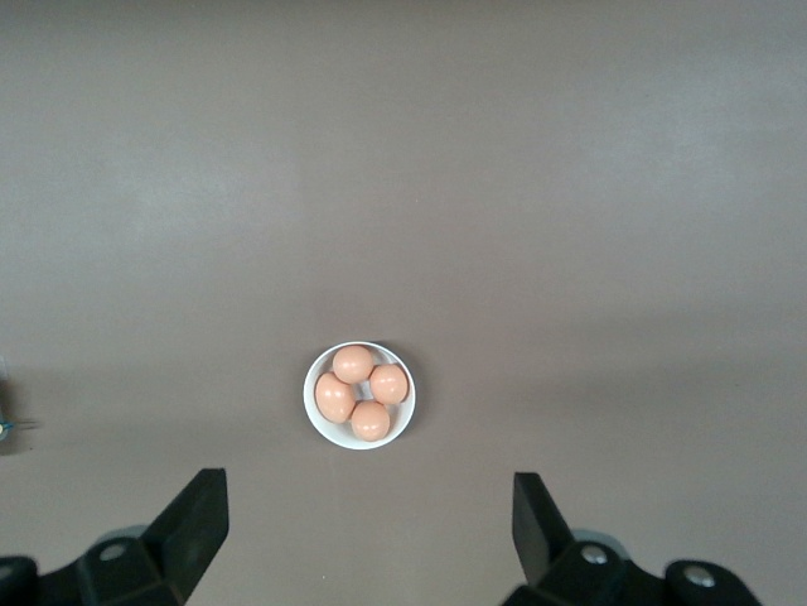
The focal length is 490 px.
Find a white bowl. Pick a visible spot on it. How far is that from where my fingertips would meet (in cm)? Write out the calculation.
Where the fingertips would meet: at (374, 482), depth ≈ 16.4 cm
White bowl: at (341, 434), depth ≈ 53.2 cm
Ahead = object depth - fingertip depth = 53.2 - 16.4 = 36.8 cm
Right of the fingertips ≈ -6.1 cm
Down from the fingertips ≈ 8.2 cm
Straight-line distance = √(ahead² + right² + down²) = √(36.8² + (-6.1)² + 8.2²) = 38.2 cm
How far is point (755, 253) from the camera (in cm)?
53.1
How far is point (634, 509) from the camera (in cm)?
57.6
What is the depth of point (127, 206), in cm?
54.1
